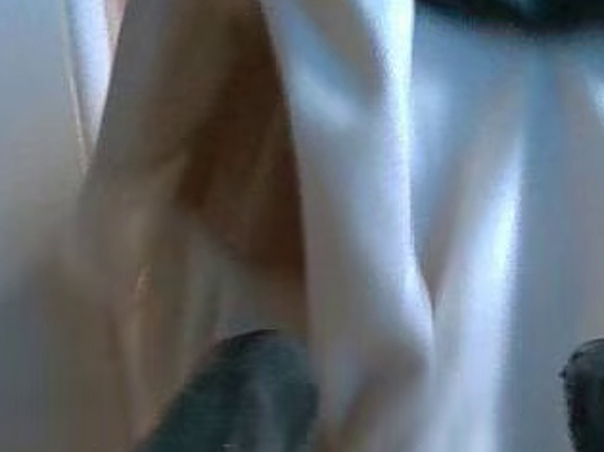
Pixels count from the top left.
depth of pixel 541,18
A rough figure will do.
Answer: The camera is 15 centimeters from pixel 541,18.
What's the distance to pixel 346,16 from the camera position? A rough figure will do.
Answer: It's about 13 centimeters away.
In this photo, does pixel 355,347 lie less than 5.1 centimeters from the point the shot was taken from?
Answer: no
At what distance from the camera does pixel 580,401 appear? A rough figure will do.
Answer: It's 9 centimeters away.
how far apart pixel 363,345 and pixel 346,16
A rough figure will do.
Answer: It comes to 5 centimeters.
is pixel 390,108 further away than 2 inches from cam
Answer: yes
